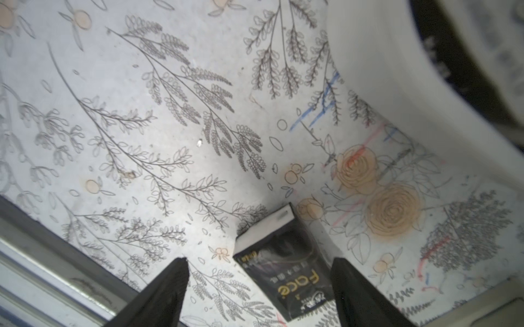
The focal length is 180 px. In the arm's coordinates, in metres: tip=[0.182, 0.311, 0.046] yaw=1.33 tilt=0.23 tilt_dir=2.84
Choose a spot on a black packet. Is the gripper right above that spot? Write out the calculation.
Black packet: pixel (286, 266)
Where the gripper would land: (260, 250)
Gap right in the image ≈ 0.015 m
Gap up in the image ≈ -0.010 m
Image right, in the arm's axes = (cos(yaw), sin(yaw)) = (cos(1.33), sin(1.33)) = (0.238, 0.971)
Image up, in the arm's axes = (-sin(yaw), cos(yaw)) = (-0.971, 0.238)
Move = gap right × image right + gap up × image up = 0.015 × (0.238, 0.971) + (-0.010) × (-0.971, 0.238) = (0.013, 0.012) m
Target = tip + move = (0.182, 0.311) + (0.013, 0.012) = (0.195, 0.323) m
Length of the move = √(0.013² + 0.012²) = 0.018 m
Lined up (within 0.02 m)? 0.018 < 0.02, so yes
